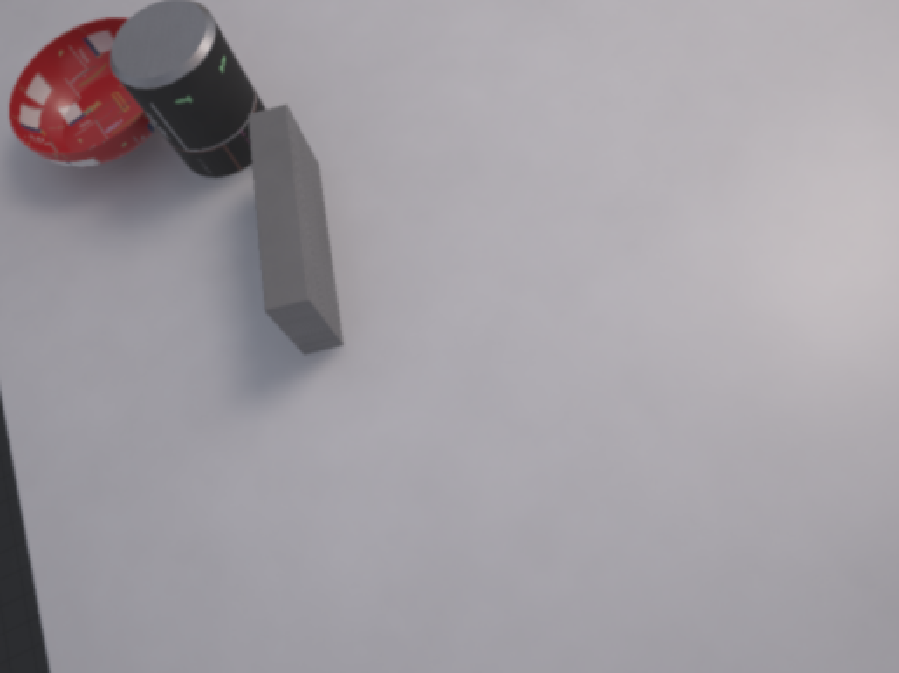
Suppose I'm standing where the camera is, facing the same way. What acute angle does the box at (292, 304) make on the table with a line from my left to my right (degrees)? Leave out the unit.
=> 79
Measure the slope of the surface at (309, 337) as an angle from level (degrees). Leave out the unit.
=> 90
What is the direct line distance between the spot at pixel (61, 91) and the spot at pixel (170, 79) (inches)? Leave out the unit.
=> 8.2
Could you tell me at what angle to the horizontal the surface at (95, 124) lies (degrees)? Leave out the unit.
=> 0
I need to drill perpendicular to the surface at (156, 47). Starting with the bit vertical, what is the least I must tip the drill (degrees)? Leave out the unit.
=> 0
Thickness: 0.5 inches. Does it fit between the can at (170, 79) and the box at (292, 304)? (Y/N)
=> Y.
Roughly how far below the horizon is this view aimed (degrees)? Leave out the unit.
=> 66
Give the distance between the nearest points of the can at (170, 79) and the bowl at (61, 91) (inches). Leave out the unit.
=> 0.2
